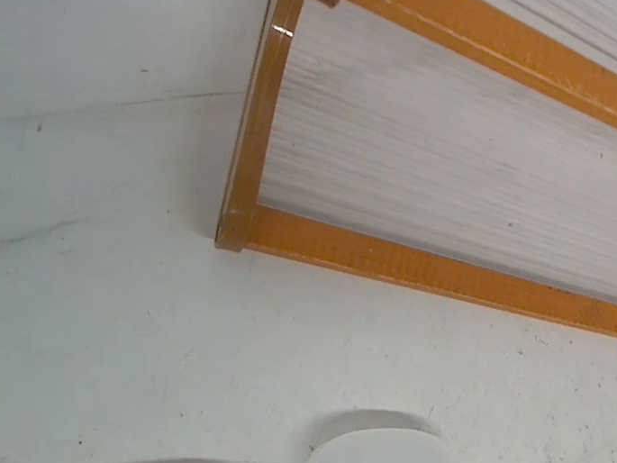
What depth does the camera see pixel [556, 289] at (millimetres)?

Estimated at 358 mm.

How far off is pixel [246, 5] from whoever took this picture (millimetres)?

That's 381 mm.

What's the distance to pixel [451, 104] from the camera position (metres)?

Around 0.399 m.

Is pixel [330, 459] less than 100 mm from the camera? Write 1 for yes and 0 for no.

0

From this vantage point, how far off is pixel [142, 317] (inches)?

Depth: 12.4 in.

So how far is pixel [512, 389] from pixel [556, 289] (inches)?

~2.6 in

